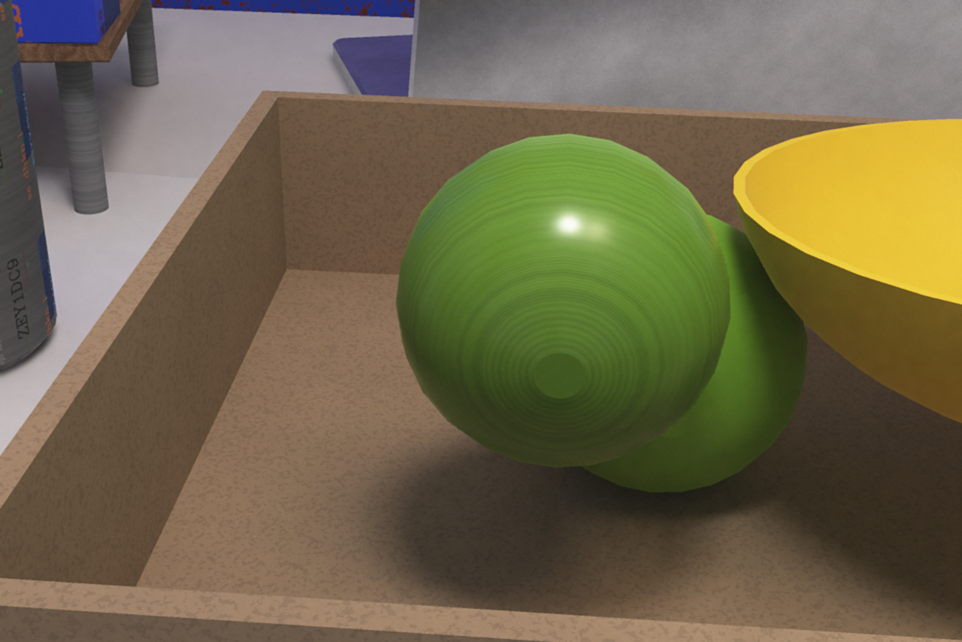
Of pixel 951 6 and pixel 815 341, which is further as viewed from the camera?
pixel 951 6

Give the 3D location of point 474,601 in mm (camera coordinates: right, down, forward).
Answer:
(-2, 75, 346)

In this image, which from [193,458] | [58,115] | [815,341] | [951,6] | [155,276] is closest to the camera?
[155,276]

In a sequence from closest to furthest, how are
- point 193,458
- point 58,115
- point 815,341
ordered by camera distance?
point 193,458 < point 815,341 < point 58,115

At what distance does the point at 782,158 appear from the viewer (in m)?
0.392

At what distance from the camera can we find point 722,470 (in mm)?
366

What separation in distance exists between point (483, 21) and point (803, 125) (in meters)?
0.151

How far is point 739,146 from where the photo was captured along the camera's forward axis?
19.21 inches

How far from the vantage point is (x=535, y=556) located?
0.364 meters

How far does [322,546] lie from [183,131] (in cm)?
36.8

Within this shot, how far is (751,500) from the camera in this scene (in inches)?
15.37

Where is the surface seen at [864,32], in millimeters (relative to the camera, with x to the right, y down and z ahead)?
(181, -136, 613)

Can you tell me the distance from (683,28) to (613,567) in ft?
1.004

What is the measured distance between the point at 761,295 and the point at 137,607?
193mm

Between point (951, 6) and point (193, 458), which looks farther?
point (951, 6)

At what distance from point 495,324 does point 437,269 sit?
0.76 inches

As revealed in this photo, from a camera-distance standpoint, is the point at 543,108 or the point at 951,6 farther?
the point at 951,6

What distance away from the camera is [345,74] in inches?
29.75

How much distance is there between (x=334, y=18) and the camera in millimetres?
885

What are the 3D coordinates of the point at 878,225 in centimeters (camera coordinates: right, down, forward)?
(12.6, -3.0, 41.1)

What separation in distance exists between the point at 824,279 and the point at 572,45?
30.1 cm

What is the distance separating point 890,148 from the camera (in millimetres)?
419

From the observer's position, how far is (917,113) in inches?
25.95
